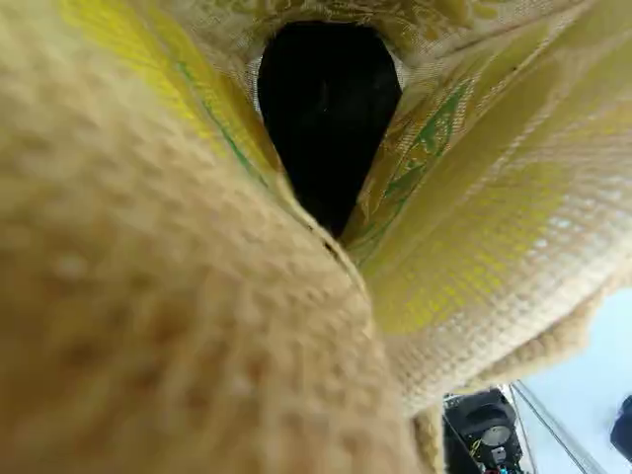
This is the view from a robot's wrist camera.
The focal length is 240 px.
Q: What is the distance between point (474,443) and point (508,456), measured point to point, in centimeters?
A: The distance is about 11.3 centimeters.
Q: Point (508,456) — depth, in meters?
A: Estimated at 0.478 meters.
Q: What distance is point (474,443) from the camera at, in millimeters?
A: Around 450 millimeters.
